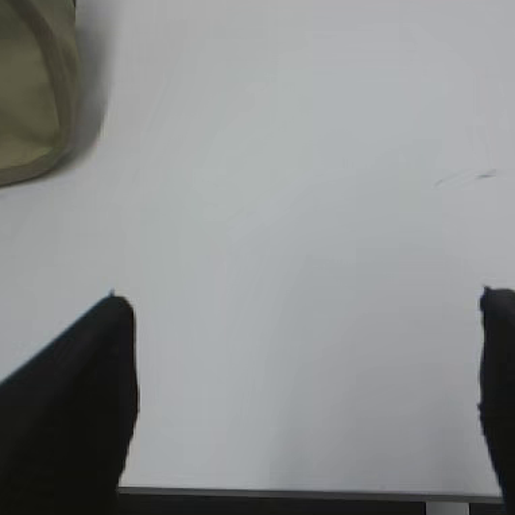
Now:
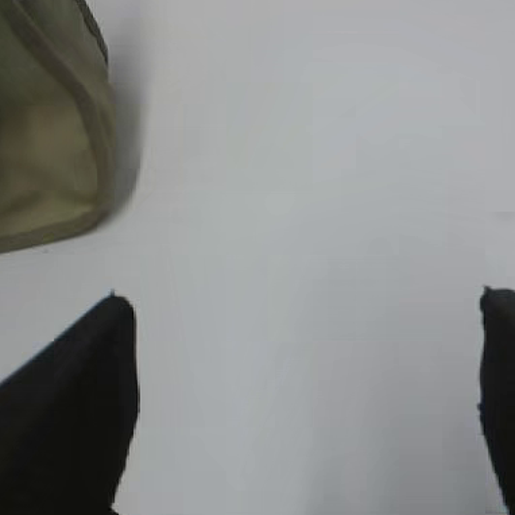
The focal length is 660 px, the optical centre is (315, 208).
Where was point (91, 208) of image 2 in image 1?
[50, 151]
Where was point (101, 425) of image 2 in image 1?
on the gripper
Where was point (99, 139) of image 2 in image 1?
[59, 78]
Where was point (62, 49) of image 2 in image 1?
out of view
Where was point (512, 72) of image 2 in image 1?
[499, 34]
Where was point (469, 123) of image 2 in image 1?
[452, 84]
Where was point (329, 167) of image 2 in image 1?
[305, 123]
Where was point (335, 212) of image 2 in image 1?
[308, 169]
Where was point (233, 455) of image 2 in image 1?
[191, 413]
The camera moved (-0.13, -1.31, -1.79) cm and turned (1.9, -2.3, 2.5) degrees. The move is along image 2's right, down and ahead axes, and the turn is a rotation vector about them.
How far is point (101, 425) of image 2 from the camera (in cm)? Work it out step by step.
Same point in image 1: it moves with the camera, so can't triangulate
Estimated depth ~ 10.0 cm
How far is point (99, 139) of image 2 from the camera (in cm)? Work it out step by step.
Same point in image 1: (59, 78)
Lens distortion: small
With the camera's turn undone = (59, 78) rotated by (-1.9, 2.3, -2.5) degrees = (86, 113)
Shift in y = 113 - 139 = -26 px
Pixels from centre = 113 - 208 = -95 px
Depth = (focal length * move down - pixels from centre * move ahead) / shift = (660 * (-1.31) - (-95) * (-1.79)) / (-26) = (-864.6 - 170.05) / (-26) = -1034.65 / (-26) = 39.8 cm
